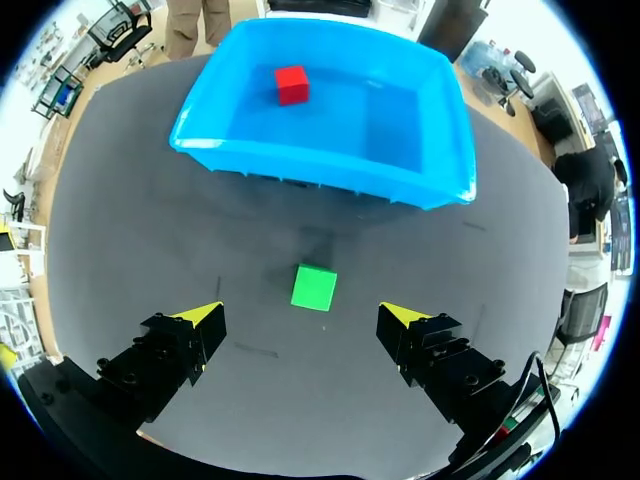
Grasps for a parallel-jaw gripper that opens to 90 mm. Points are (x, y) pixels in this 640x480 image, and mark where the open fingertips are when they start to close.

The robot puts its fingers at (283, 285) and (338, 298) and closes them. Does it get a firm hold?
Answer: Yes

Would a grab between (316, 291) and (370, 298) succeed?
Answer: No

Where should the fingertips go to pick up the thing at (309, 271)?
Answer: [[283, 278], [342, 290]]

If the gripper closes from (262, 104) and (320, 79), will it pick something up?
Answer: Yes

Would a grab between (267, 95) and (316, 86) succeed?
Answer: Yes

